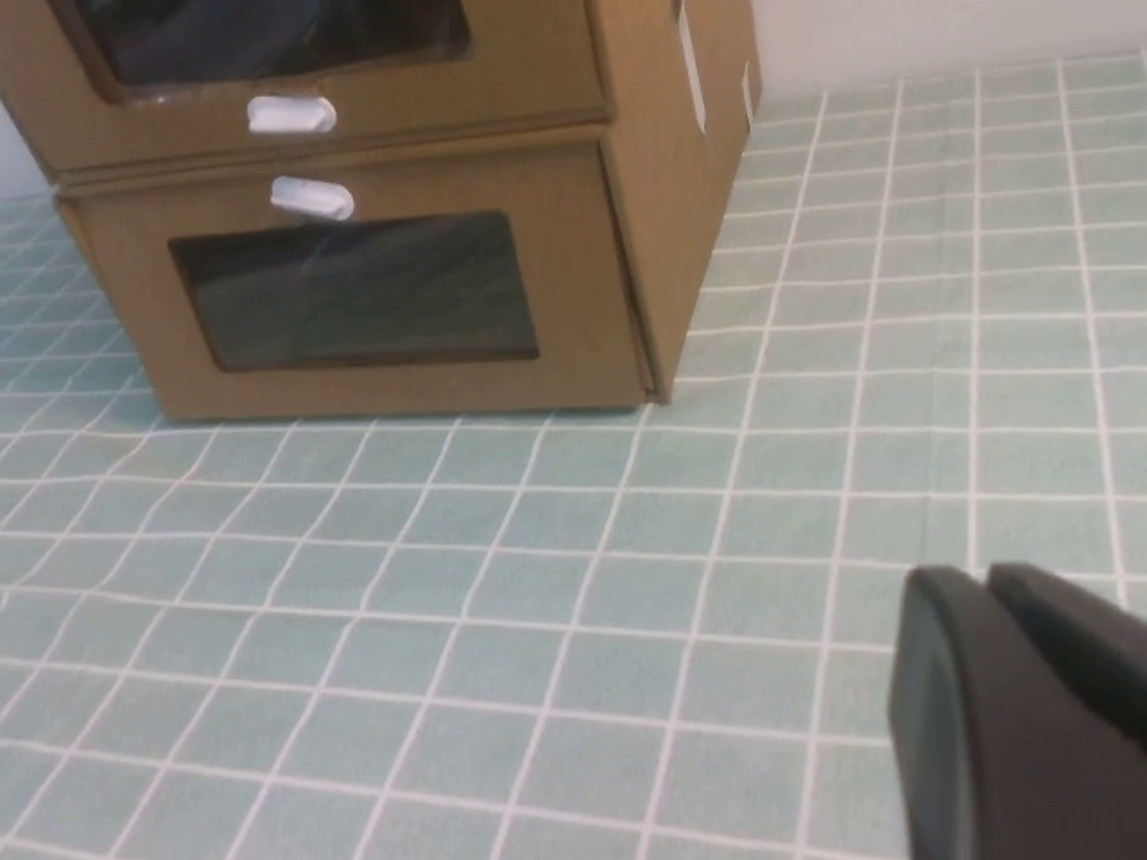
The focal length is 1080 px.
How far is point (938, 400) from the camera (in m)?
0.476
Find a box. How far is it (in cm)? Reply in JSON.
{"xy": [520, 269], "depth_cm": 48.6}
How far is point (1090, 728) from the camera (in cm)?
7.8
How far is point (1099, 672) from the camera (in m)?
0.089
